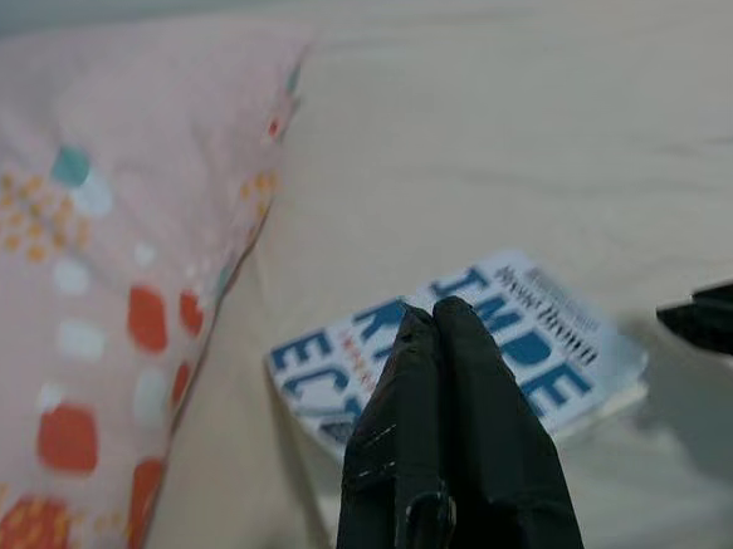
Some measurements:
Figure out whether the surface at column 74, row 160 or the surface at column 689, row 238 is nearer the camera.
The surface at column 74, row 160
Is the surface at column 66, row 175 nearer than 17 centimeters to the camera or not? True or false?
False
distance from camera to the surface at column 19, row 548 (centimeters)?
19.7 centimeters
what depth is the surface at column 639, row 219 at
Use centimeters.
39.2 centimeters
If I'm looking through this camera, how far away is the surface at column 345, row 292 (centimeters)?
37.1 centimeters
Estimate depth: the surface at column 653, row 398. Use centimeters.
28.6 centimeters
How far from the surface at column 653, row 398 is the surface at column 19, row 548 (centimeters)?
30.9 centimeters
